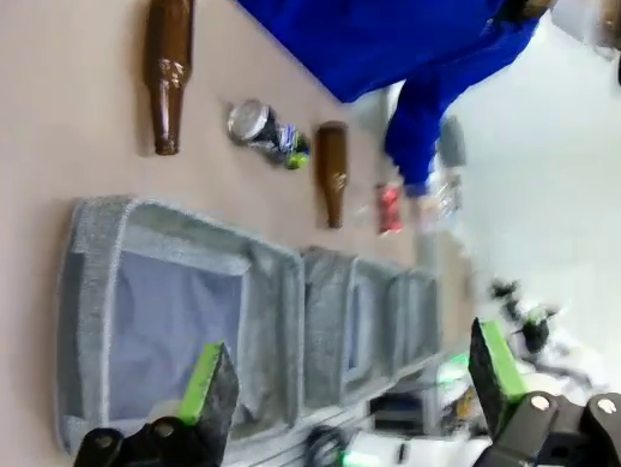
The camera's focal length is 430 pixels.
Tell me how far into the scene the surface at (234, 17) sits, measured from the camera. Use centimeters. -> Around 58.1 cm.
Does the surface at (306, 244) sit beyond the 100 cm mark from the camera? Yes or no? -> No.
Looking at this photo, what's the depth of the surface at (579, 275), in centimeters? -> Around 305.8 cm.
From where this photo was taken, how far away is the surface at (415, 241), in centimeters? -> Around 127.7 cm.
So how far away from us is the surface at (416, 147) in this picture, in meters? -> Around 0.986 m.
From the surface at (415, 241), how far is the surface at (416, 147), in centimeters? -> Around 37.5 cm.
